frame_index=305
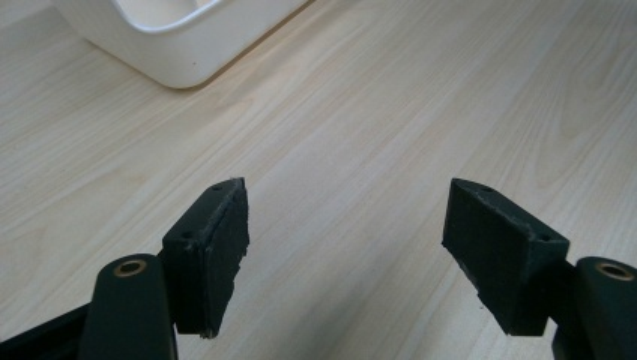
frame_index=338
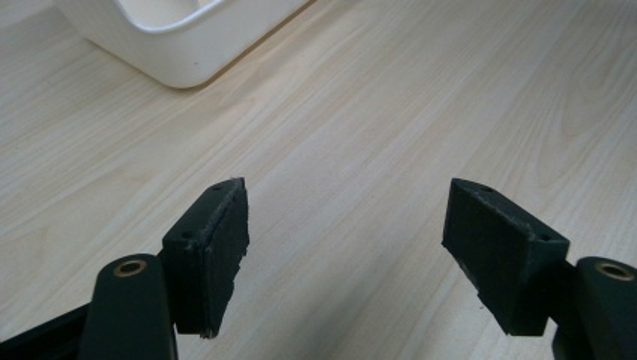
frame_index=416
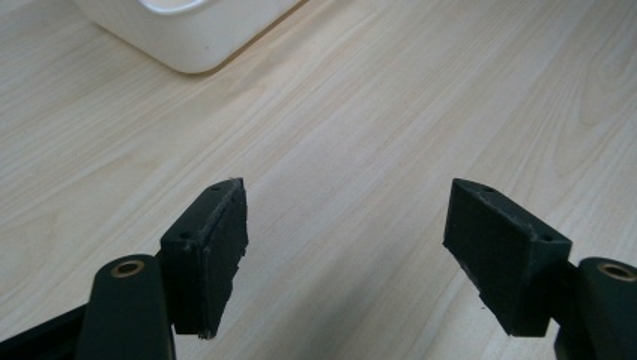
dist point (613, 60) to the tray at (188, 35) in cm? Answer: 27.0 cm
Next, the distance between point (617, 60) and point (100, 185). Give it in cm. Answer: 32.8 cm
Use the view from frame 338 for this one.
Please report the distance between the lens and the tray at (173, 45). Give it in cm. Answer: 18.1 cm
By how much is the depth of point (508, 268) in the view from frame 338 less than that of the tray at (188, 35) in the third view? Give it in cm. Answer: 10.7 cm
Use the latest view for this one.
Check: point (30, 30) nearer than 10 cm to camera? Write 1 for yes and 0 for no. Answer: 0
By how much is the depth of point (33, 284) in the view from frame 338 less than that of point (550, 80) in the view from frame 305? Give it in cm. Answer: 6.3 cm
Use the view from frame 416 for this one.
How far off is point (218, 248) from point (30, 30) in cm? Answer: 28.8 cm
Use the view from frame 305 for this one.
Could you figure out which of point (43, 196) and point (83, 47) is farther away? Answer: point (83, 47)
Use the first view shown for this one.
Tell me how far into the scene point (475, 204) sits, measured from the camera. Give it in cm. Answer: 8.7 cm
